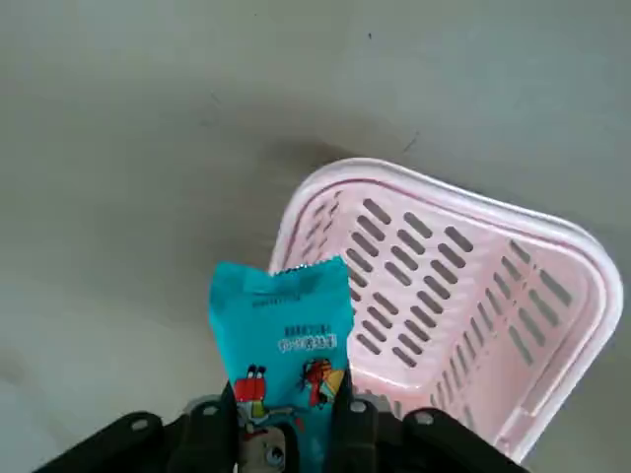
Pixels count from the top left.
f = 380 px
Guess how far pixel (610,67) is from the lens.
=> ~29.8 cm
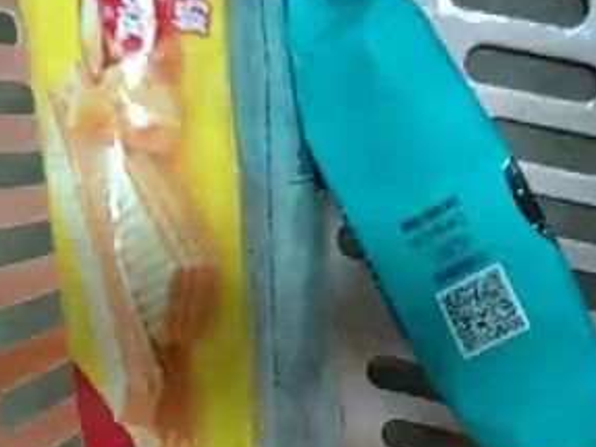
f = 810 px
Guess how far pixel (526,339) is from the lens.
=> ~15.7 cm
